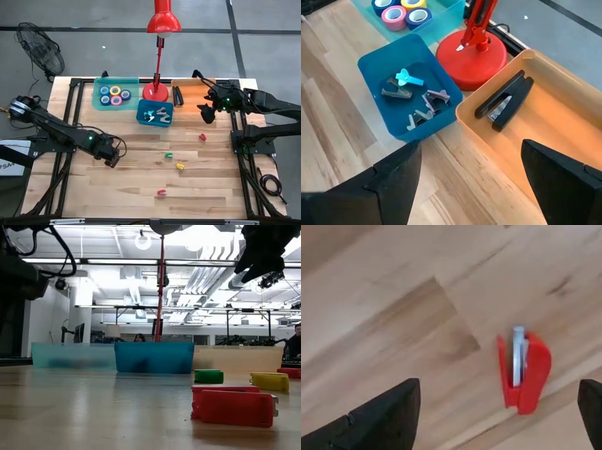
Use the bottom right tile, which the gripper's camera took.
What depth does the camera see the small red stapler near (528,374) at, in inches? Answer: The small red stapler near (528,374) lies at roughly 5.6 in from the camera.
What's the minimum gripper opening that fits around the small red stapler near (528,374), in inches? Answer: To fit around the small red stapler near (528,374), the fingers should spread 1.0 in.
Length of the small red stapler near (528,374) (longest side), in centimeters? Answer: Measured end to end, the small red stapler near (528,374) is approximately 4.5 cm.
